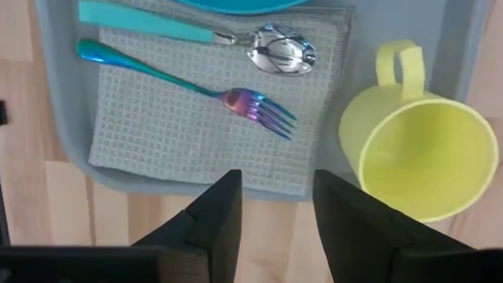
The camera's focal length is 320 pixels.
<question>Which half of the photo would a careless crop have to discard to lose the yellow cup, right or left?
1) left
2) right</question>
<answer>2</answer>
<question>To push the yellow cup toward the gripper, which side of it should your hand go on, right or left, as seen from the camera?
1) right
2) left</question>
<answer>1</answer>
